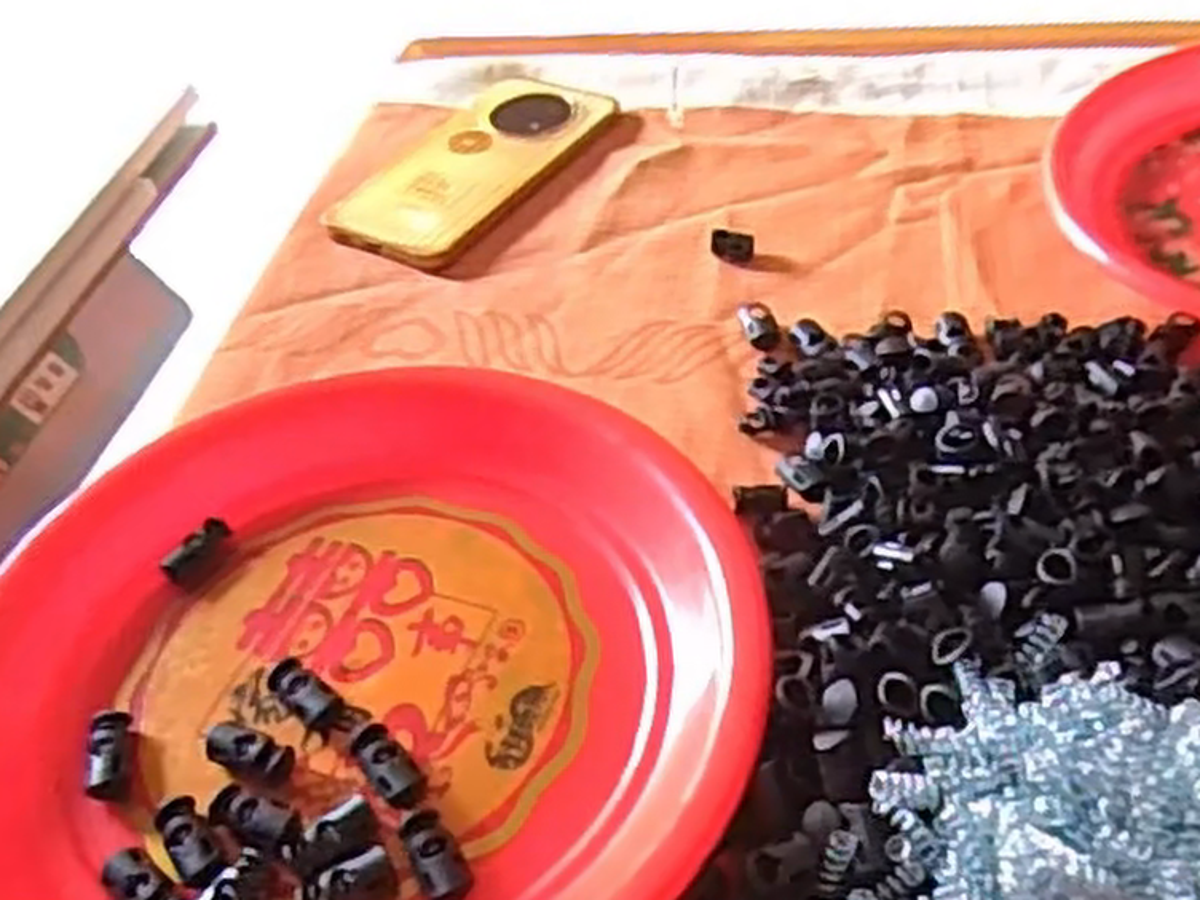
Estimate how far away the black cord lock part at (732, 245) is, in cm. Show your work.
Edge pixels: (709, 247), (755, 247)
Physical size across the view ≈ 2.1 cm
Size in pixels = 755 - 709 = 46 px
Focal length ≈ 1220 px
Distance = focal length · physical size / size in pixels = 1220 · 2.1 / 46 = 55.7 cm
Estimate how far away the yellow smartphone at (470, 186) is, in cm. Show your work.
Edge pixels: (366, 251), (579, 89)
Physical size across the view ≈ 13.6 cm
Size in pixels = √((579 - 366)² + (251 - 89)²) = 268 px
Distance = focal length · physical size / size in pixels = 1220 · 13.6 / 268 = 61.9 cm
